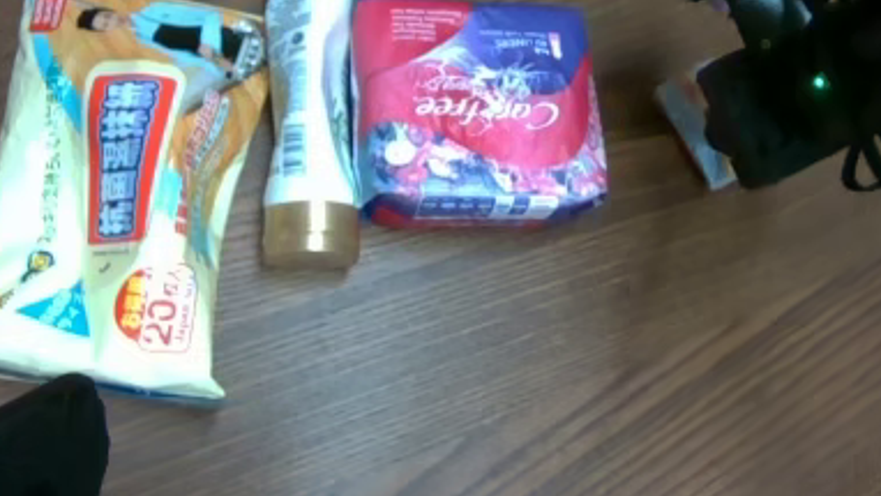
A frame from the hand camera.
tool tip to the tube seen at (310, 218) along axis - 9.3 inches.
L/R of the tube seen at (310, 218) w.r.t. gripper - Left.
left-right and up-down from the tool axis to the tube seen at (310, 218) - Left by 3.3 inches, down by 4.5 inches.
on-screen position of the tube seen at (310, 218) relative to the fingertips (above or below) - Above.
